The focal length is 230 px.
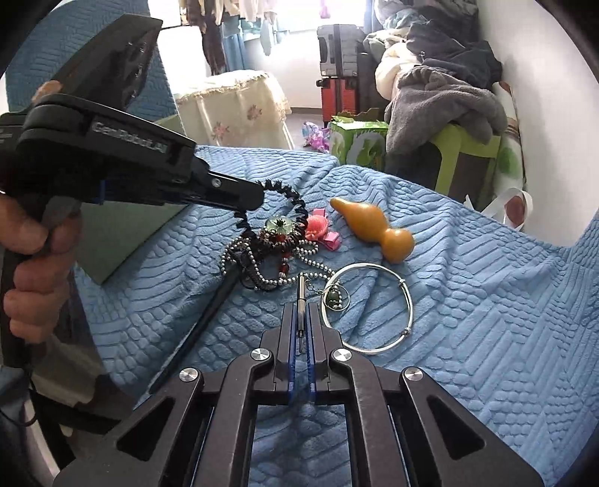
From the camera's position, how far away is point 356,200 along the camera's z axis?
0.742 feet

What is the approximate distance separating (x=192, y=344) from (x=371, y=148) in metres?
0.713

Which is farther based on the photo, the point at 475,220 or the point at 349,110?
the point at 349,110

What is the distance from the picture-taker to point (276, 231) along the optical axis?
18.0cm

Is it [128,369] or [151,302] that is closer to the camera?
[128,369]

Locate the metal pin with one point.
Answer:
[300, 299]

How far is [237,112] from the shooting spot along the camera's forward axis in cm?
57.3

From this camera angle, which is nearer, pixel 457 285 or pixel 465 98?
pixel 457 285

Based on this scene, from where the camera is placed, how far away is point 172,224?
0.765ft

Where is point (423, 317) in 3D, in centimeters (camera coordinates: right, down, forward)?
(8.6, 4.6, 13.7)

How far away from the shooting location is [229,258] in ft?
0.588

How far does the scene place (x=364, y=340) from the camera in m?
0.132

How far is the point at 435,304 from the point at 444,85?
530 millimetres

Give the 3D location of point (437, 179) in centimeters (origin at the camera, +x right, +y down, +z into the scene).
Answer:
(35.7, -18.0, 48.9)

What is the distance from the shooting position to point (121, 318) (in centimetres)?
15.0

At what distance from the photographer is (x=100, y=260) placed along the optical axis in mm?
173

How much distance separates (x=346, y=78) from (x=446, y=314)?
150.7 centimetres

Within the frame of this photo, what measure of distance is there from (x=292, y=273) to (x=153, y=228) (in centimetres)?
17.3

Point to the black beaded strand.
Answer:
(279, 195)
